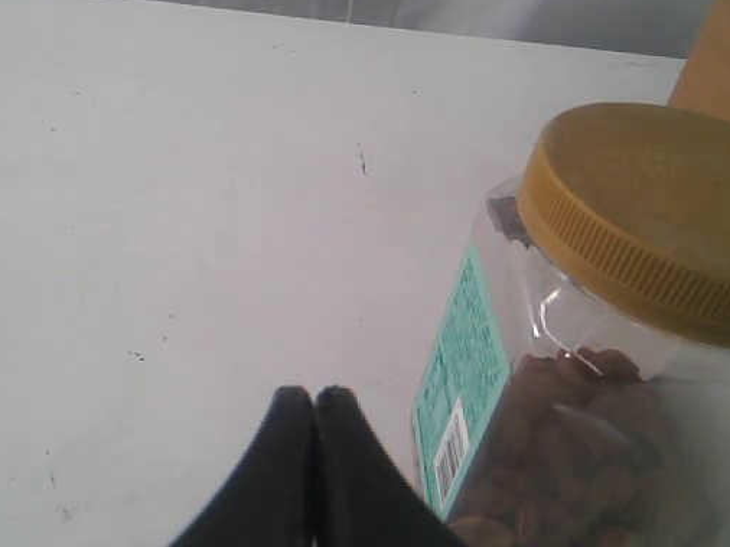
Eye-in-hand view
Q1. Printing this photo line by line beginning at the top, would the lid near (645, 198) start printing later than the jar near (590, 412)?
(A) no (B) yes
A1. (A)

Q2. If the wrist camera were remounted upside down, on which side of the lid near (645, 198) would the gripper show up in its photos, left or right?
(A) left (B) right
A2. (B)

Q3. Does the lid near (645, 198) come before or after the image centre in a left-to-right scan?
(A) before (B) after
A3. (B)

